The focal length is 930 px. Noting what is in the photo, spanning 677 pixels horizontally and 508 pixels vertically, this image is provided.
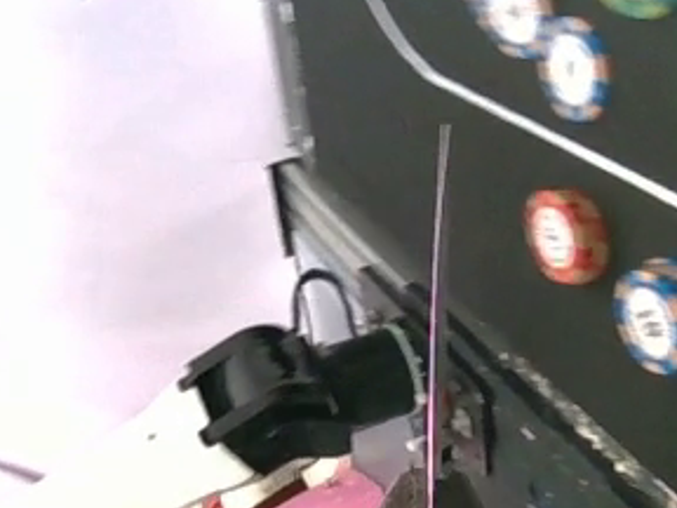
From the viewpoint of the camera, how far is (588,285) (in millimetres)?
391

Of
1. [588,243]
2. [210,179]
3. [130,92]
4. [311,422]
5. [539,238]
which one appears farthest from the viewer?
[210,179]

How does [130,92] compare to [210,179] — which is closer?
[130,92]

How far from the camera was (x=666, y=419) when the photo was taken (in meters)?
0.36

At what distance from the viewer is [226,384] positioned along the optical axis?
23.05 inches

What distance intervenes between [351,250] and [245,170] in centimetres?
18.5

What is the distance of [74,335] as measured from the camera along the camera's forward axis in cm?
87.7

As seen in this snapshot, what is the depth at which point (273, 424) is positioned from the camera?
0.57 metres

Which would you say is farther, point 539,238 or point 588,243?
point 539,238

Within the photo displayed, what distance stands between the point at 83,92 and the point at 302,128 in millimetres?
183

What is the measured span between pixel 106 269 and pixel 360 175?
0.31 metres

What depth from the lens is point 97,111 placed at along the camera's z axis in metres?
0.81

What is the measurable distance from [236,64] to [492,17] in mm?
466

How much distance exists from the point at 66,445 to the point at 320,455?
421 millimetres

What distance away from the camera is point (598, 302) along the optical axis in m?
0.39

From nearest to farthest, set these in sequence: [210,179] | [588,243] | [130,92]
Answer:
[588,243] < [130,92] < [210,179]

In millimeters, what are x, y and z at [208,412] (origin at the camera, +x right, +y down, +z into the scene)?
(-80, 99, 579)

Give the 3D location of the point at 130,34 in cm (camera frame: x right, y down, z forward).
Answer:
(-16.5, -17.4, 79.3)

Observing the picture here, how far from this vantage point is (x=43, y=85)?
0.79 m

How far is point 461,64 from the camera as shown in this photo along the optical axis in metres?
0.46

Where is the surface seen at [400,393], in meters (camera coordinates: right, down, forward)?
(0.042, 0.093, 0.607)

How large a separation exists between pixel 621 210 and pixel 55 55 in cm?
55.7
